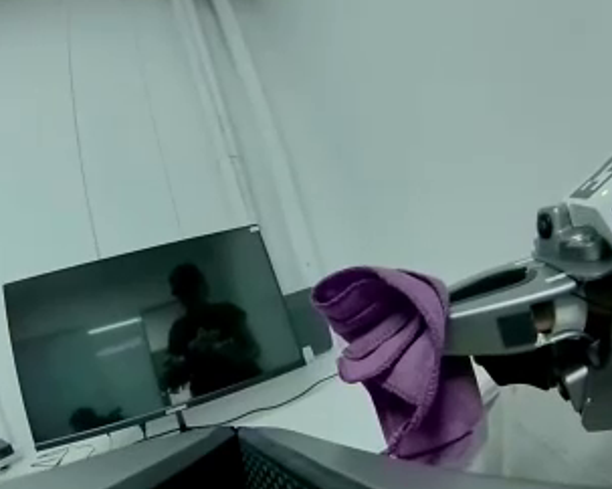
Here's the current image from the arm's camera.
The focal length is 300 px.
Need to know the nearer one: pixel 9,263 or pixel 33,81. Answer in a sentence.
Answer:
Of pixel 9,263 and pixel 33,81, the camera is closer to pixel 9,263.
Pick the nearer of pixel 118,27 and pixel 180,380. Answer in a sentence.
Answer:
Between pixel 118,27 and pixel 180,380, the one that comes first in depth is pixel 180,380.
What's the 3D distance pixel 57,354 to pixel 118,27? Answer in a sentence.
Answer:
The 3D distance between pixel 57,354 and pixel 118,27 comes to 148.1 cm.
